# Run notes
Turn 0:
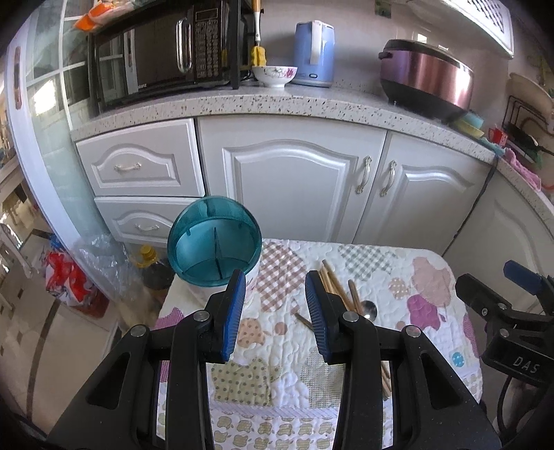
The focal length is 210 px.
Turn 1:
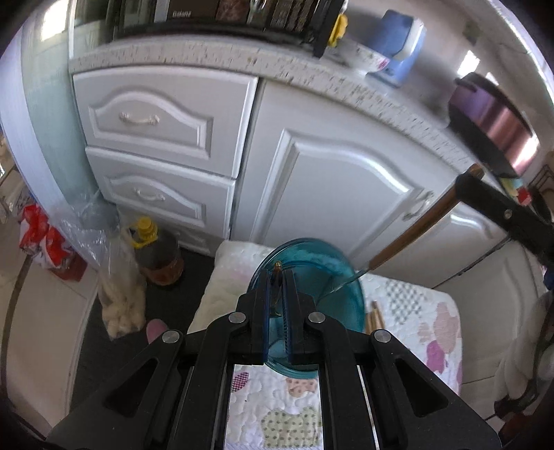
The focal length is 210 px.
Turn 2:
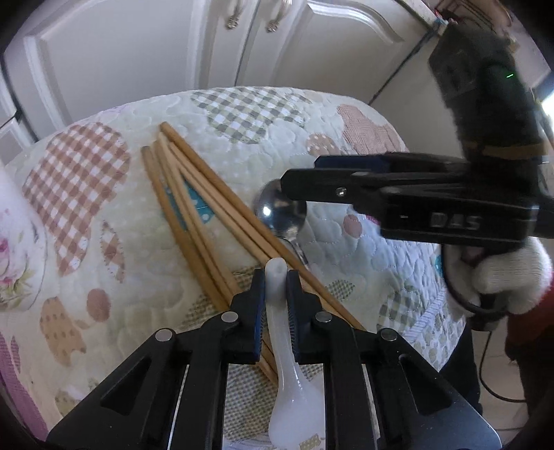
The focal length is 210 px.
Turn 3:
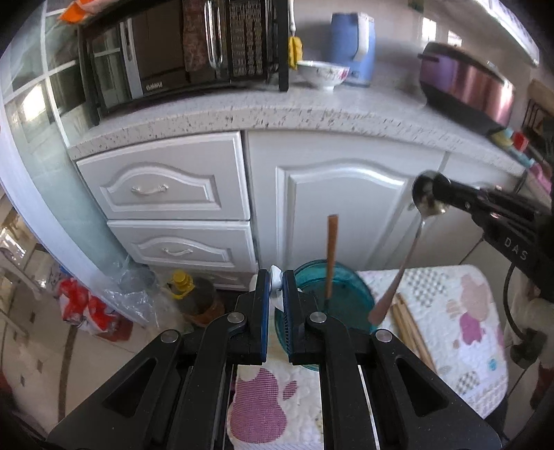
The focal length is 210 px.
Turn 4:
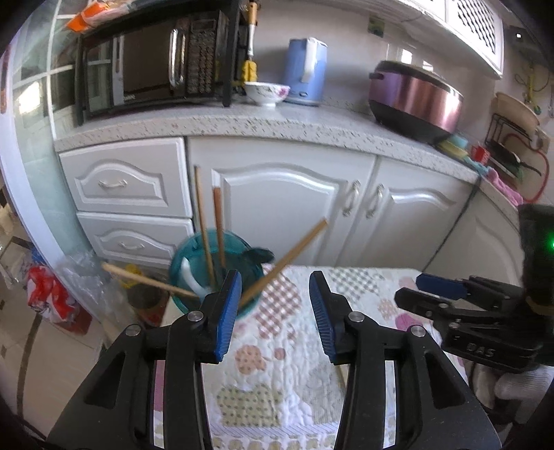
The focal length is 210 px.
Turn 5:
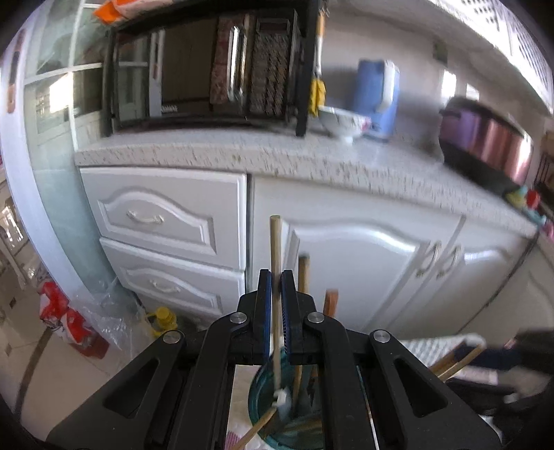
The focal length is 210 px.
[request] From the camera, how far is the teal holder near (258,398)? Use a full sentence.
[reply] The teal holder near (258,398) appears at a camera distance of 0.147 m.
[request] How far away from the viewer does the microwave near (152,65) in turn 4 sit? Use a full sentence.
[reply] Relative to the camera, the microwave near (152,65) in turn 4 sits at a depth of 0.355 m.
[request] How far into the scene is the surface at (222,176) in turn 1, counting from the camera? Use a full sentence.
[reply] The range from the camera to the surface at (222,176) in turn 1 is 0.432 m.
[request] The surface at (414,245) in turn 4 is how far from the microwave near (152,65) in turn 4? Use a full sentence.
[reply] The surface at (414,245) in turn 4 lies at a distance from the microwave near (152,65) in turn 4 of about 0.977 m.
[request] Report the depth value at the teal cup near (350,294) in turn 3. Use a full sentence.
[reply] The distance between the lens and the teal cup near (350,294) in turn 3 is 0.246 m.
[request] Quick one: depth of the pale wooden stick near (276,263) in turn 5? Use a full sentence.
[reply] Judging by eye, the pale wooden stick near (276,263) in turn 5 is 0.123 m from the camera.
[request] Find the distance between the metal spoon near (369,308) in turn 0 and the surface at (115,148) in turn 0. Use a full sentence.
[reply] A string stretched from the metal spoon near (369,308) in turn 0 to the surface at (115,148) in turn 0 would measure 0.702 m.
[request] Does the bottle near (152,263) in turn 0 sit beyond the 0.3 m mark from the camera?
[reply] yes
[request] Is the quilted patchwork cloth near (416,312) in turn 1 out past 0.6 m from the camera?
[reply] no
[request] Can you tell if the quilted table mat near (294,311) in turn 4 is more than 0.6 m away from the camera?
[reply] no
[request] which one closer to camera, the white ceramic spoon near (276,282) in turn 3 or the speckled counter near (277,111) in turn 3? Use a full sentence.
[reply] The white ceramic spoon near (276,282) in turn 3 and the speckled counter near (277,111) in turn 3 differ in depth, and the closer of them is the white ceramic spoon.
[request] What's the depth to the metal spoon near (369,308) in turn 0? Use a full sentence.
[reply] The distance from the camera to the metal spoon near (369,308) in turn 0 is 0.297 m.
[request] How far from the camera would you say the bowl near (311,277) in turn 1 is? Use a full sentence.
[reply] The bowl near (311,277) in turn 1 appears at a camera distance of 0.209 m.
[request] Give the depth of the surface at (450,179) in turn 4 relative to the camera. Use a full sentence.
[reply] The depth at the surface at (450,179) in turn 4 is 0.464 m.
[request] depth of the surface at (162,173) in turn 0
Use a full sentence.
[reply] The surface at (162,173) in turn 0 sits 0.500 m from the camera.
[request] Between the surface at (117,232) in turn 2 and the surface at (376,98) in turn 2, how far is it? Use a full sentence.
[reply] As the crow flies, the surface at (376,98) in turn 2 to the surface at (117,232) in turn 2 is 0.707 m.
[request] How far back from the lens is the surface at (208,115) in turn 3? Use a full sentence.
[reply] The surface at (208,115) in turn 3 sits 0.312 m from the camera.
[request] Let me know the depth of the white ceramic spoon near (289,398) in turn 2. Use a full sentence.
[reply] From where the picture was taken, the white ceramic spoon near (289,398) in turn 2 is about 0.103 m away.
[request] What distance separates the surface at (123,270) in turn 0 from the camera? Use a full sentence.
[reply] From the lens, the surface at (123,270) in turn 0 is about 0.533 m away.
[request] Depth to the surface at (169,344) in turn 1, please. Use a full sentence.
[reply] Seen from the camera, the surface at (169,344) in turn 1 lies at a depth of 0.061 m.
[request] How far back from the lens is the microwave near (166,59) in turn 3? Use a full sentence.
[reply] The photo places the microwave near (166,59) in turn 3 at a depth of 0.302 m.
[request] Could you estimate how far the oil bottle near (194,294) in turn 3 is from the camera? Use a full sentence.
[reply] The photo places the oil bottle near (194,294) in turn 3 at a depth of 0.617 m.
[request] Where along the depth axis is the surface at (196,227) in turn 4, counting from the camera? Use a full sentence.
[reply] The distance between the lens and the surface at (196,227) in turn 4 is 0.579 m.
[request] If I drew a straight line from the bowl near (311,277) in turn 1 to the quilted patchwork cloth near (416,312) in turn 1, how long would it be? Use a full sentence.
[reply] A string stretched from the bowl near (311,277) in turn 1 to the quilted patchwork cloth near (416,312) in turn 1 would measure 0.309 m.
